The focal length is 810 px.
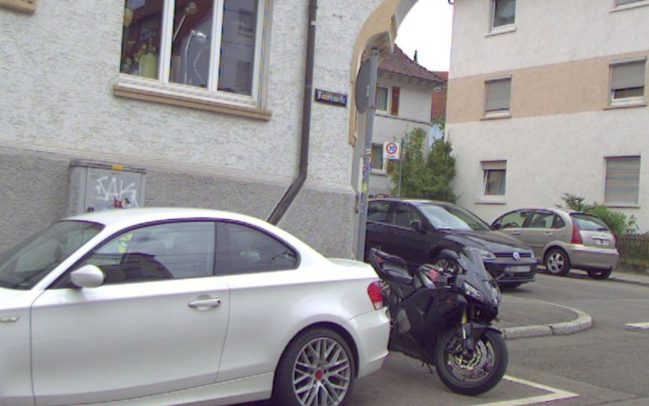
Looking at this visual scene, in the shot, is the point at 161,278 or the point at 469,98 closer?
the point at 161,278

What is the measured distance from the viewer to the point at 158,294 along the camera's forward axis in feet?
15.9

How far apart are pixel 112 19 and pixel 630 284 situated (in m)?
11.4

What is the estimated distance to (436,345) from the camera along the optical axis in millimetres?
6886

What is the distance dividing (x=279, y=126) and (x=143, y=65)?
75.5 inches

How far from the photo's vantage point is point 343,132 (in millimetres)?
10907

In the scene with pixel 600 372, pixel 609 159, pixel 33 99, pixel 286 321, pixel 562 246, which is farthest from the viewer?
pixel 609 159

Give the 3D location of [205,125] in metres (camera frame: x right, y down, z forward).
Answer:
(-1.44, -0.89, 9.55)

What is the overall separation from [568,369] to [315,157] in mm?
4257

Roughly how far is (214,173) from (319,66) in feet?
6.97

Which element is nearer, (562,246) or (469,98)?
(562,246)

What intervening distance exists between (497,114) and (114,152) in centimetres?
2237

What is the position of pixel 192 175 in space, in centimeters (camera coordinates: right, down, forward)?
(-156, -31, 939)

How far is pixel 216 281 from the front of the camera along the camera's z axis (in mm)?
5166

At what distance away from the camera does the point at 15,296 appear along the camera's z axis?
436 centimetres

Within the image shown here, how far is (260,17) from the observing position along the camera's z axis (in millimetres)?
10226

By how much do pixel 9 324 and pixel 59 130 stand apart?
14.7 feet

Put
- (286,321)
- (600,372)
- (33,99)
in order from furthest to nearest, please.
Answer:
(33,99)
(600,372)
(286,321)

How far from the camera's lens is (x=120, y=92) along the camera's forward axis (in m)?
8.83

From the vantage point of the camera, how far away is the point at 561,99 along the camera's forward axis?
27.5m

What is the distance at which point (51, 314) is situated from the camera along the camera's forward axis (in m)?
4.45

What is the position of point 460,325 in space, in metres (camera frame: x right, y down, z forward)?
(1.08, 0.96, 6.83)

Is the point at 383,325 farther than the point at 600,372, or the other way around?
the point at 600,372
